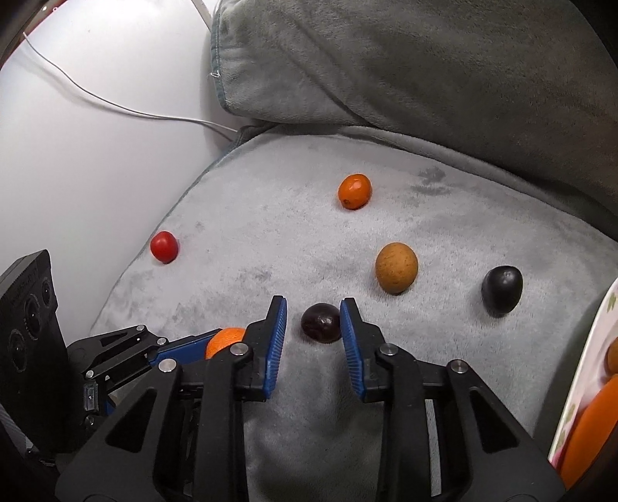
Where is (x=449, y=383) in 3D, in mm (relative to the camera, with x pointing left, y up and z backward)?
(-45, -46, -58)

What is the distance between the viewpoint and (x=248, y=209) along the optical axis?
8.74 inches

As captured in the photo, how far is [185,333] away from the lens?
0.162m

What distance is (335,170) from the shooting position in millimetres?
209

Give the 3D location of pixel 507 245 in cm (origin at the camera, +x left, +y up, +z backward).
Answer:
(-12.7, -0.1, -11.5)

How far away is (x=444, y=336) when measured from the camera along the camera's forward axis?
0.106 metres

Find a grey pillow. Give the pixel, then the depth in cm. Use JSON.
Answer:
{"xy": [406, 61], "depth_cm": 12.5}

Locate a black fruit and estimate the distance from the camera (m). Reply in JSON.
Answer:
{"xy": [502, 289], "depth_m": 0.088}

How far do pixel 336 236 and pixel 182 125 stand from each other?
0.864 ft

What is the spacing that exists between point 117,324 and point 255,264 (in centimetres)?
20.1

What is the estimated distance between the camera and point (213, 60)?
211 mm

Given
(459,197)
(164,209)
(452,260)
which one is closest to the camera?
(452,260)

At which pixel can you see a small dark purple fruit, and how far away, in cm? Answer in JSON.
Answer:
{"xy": [320, 322], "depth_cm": 12.4}

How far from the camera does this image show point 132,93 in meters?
0.187

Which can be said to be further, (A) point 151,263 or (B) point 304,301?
(A) point 151,263

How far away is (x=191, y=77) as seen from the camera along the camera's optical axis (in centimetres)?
23.3

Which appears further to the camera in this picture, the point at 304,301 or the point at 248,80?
the point at 248,80

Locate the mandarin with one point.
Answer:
[225,339]

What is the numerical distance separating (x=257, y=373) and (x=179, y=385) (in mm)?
28

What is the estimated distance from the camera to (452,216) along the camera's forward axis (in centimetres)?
14.2

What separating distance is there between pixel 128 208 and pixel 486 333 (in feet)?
1.257

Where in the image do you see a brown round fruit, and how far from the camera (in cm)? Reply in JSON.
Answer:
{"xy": [397, 267], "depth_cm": 12.0}

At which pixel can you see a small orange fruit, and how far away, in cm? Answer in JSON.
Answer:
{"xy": [354, 192], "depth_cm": 17.0}
